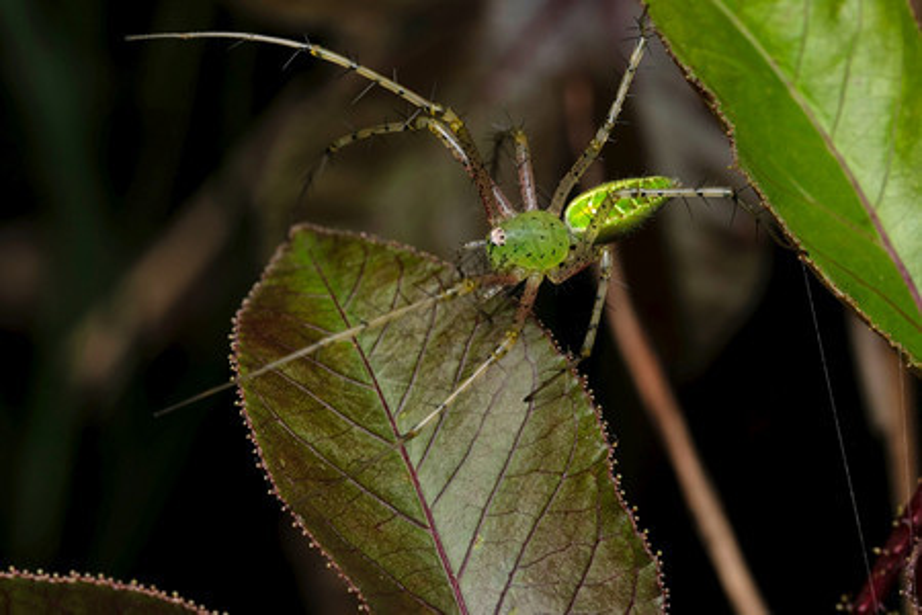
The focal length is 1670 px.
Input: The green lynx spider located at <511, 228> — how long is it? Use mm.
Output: 46
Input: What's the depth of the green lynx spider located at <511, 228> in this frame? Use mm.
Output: 124
